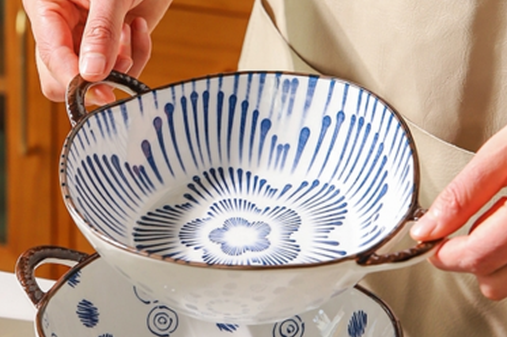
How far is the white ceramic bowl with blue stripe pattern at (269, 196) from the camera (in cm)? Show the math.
Endpoints: (61, 192), (418, 192)
True span ≈ 27.2 cm
Span in the image = 418 - 61 = 357 px
Focal length ≈ 1050 px
Distance = focal length * true span / span in the image = 1050 * 27.2 / 357 = 80.0 cm
